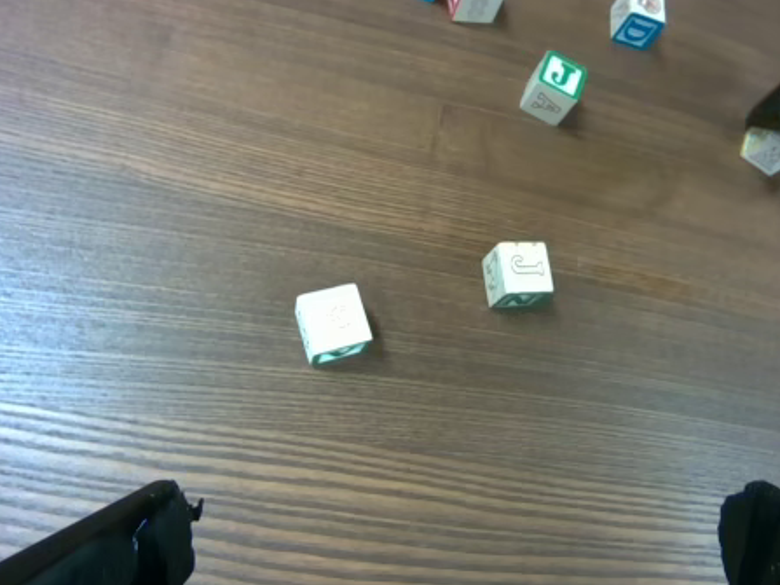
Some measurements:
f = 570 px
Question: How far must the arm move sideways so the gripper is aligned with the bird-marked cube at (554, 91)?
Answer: right 5.5 cm

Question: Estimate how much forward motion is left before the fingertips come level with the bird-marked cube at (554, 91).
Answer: 31.9 cm

